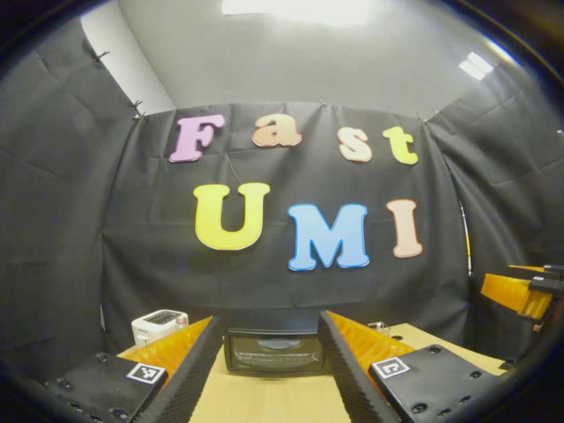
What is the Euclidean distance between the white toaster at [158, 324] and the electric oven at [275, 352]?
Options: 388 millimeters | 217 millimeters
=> 388 millimeters
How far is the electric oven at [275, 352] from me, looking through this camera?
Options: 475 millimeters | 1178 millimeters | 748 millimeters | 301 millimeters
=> 475 millimeters
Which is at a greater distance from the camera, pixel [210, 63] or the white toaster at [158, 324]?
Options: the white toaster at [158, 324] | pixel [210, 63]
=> pixel [210, 63]
